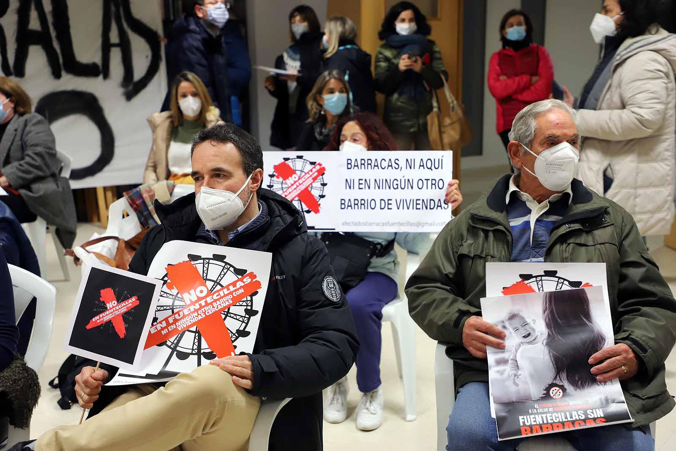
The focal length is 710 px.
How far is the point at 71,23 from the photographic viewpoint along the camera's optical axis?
6.13 metres

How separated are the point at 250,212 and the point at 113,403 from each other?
2.24 feet

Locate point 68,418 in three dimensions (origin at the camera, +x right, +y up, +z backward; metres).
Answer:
(-1.21, -0.86, -3.16)

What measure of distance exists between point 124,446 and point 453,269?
3.53ft

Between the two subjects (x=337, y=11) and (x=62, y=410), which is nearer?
(x=62, y=410)

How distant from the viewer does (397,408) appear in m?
3.21

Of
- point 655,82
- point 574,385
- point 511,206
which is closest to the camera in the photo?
point 574,385

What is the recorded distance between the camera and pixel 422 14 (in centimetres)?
523

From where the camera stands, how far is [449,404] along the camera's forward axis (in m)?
2.16

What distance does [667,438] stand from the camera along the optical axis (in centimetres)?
280

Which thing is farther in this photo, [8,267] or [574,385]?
[8,267]

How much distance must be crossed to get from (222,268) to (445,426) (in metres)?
0.83

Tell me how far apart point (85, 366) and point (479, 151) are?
783cm

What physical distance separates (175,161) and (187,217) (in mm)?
2183

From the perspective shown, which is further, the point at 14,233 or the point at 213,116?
the point at 213,116

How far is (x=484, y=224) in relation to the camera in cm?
217

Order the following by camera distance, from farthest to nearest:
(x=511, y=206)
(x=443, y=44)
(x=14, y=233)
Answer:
(x=443, y=44) > (x=14, y=233) > (x=511, y=206)

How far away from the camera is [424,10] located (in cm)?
608

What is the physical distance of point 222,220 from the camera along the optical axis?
212cm

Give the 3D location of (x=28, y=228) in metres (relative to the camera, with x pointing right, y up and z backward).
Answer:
(-2.00, -0.02, -4.55)

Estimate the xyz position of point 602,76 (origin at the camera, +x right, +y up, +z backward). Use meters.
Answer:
(1.43, 0.81, -3.83)

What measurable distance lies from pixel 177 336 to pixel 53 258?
4255 mm

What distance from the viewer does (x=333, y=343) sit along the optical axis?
1931 mm
